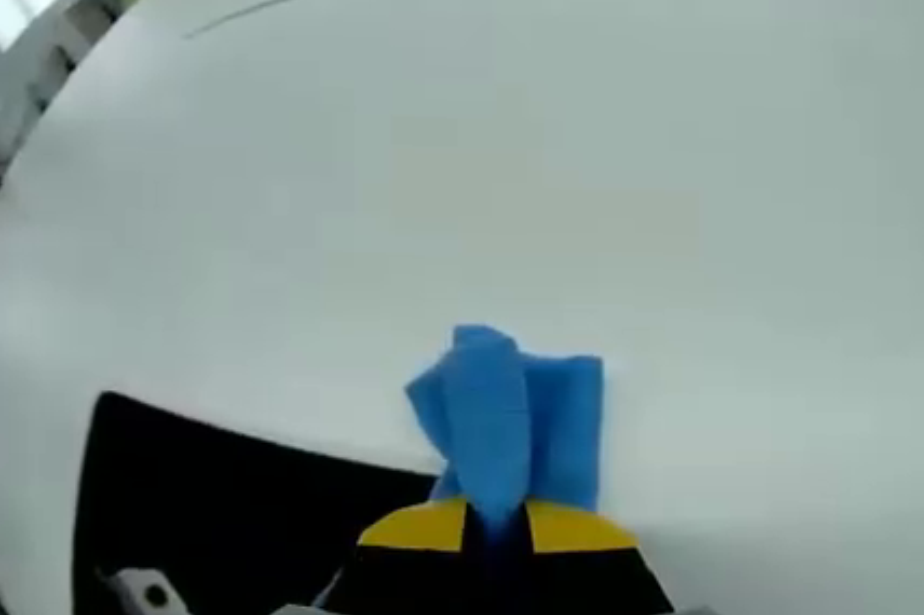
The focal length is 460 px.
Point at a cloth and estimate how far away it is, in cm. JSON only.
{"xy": [514, 417], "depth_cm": 11.0}
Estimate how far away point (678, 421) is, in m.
0.13
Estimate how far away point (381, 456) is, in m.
0.15
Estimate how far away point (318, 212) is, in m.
0.20
